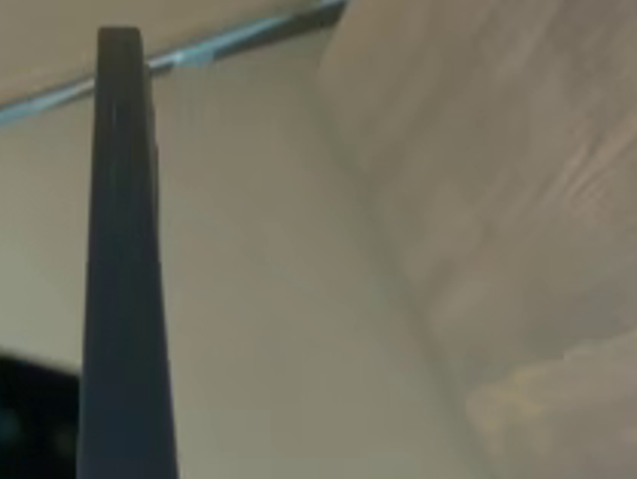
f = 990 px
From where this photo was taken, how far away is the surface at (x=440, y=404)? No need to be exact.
Approximately 102 cm.
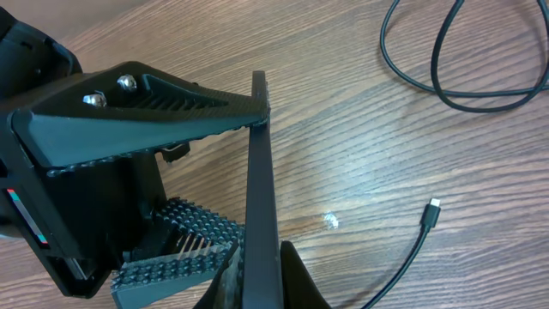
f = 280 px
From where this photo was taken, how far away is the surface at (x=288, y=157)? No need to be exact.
Approximately 31 cm.
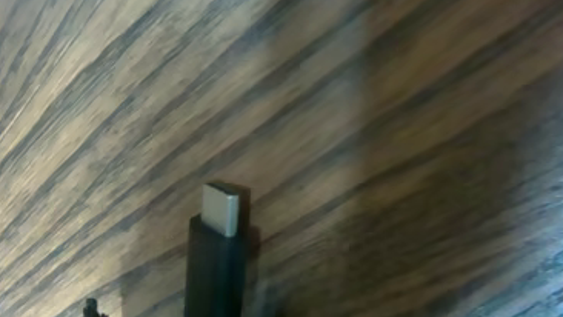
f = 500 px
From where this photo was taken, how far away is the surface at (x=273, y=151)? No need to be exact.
Approximately 8 cm.
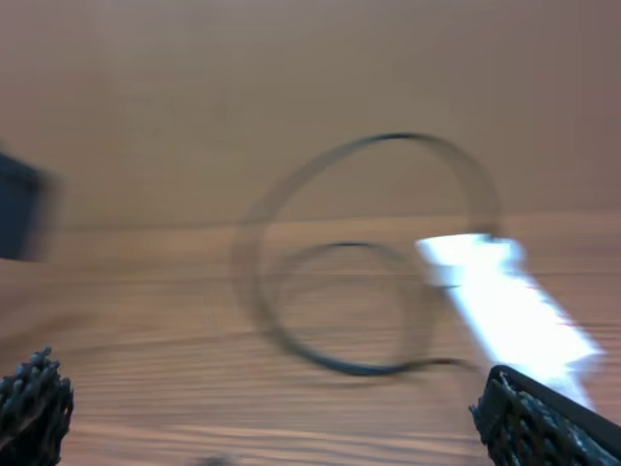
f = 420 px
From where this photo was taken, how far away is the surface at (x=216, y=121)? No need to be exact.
Approximately 58 cm.
